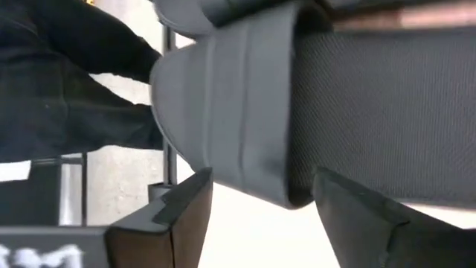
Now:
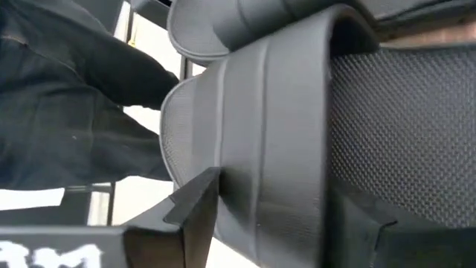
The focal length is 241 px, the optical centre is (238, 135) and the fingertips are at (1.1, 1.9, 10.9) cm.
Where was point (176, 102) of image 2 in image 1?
[165, 76]
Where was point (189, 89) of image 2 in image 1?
[178, 65]
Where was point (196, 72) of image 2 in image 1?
[181, 43]
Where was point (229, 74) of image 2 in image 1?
[216, 53]
